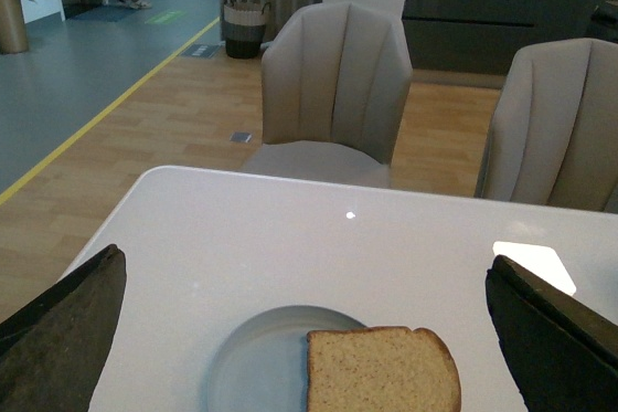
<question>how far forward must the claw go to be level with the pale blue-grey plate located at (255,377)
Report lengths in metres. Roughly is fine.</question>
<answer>0.21</answer>
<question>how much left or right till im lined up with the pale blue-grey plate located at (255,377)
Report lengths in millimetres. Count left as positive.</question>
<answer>18</answer>
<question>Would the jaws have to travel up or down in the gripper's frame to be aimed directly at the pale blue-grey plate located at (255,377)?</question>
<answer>down</answer>
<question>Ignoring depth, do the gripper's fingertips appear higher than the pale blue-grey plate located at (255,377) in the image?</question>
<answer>yes</answer>
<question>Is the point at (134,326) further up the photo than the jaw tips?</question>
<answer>no</answer>
